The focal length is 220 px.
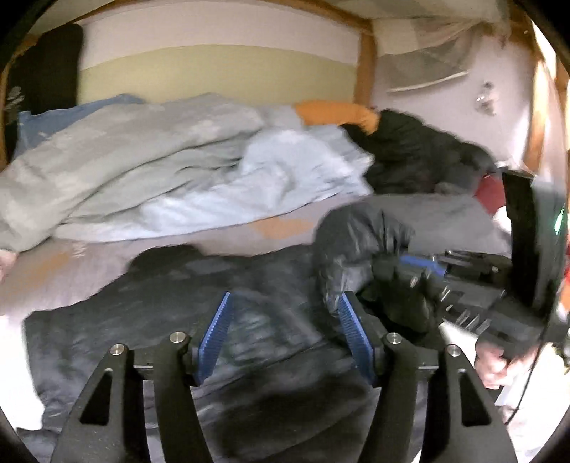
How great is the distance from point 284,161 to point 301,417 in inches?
22.45

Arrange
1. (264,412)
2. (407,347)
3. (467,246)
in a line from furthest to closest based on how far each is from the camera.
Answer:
(467,246) → (264,412) → (407,347)

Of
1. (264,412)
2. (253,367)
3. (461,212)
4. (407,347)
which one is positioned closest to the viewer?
(407,347)

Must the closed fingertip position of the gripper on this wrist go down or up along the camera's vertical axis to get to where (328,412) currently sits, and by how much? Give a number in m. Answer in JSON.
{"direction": "down", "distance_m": 0.124}

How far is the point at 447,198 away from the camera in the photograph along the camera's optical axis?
0.349 metres

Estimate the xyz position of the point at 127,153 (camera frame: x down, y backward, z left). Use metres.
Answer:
(-0.210, -0.417, 0.389)

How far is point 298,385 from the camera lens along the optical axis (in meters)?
0.186

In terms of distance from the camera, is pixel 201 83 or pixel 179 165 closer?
pixel 179 165

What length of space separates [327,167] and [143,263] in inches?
19.90

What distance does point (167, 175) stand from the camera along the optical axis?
48.6cm

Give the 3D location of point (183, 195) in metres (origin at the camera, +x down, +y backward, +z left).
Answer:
(-0.095, -0.453, 0.225)

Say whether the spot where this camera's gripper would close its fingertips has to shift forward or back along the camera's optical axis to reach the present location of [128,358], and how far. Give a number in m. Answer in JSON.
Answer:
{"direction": "back", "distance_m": 0.074}

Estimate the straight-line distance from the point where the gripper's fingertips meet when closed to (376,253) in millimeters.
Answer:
97

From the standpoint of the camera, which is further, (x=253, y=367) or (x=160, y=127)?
(x=160, y=127)

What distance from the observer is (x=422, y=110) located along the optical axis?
77.2cm

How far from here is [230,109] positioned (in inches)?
23.32

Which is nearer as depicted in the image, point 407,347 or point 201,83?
point 407,347

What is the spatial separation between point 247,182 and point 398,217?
33.5cm

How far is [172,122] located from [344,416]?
72.0 centimetres

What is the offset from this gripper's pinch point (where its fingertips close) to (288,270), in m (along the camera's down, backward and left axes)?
(0.011, -0.179, -0.007)

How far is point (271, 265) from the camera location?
316 millimetres

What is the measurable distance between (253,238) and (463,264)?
37.0 cm

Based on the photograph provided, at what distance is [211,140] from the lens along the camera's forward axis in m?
0.568

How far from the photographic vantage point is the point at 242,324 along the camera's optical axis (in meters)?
0.254

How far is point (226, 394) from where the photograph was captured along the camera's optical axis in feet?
0.567

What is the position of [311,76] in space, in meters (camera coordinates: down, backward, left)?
(-0.822, -0.891, -0.141)

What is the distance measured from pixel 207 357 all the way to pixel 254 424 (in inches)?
5.55
